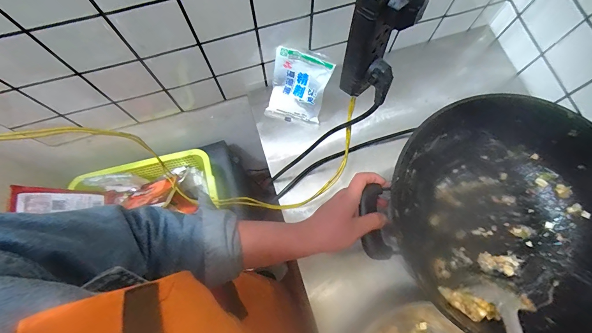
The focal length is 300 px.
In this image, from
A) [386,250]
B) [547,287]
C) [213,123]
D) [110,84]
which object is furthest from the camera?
[213,123]

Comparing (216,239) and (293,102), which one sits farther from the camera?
(293,102)

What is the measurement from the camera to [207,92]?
2.193ft

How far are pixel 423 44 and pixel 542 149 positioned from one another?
0.36 metres

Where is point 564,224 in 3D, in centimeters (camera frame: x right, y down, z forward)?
(43.8, 9.5, 49.6)

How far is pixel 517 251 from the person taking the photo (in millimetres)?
505

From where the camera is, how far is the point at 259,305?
47.6 centimetres

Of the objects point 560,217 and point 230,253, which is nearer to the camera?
point 230,253

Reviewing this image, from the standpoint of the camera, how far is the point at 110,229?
0.968ft

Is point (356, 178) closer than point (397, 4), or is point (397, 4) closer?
point (397, 4)

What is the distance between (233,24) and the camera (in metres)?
0.50

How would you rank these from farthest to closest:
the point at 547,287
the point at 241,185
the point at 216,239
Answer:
the point at 241,185, the point at 547,287, the point at 216,239

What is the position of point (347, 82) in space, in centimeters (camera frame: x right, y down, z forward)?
(7.0, -11.3, 40.7)

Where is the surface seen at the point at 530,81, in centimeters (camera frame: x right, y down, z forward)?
(51.6, -18.8, 66.8)

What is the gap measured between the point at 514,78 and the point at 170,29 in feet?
2.42

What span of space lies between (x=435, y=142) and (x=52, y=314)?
0.53m

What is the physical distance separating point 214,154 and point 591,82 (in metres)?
0.83

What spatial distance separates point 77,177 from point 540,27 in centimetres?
106.2

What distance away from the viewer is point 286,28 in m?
0.61

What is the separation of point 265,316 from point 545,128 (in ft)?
1.74

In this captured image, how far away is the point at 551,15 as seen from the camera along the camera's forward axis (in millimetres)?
583

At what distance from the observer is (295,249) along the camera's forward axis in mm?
374

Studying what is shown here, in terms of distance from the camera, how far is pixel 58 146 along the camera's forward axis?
0.68 meters
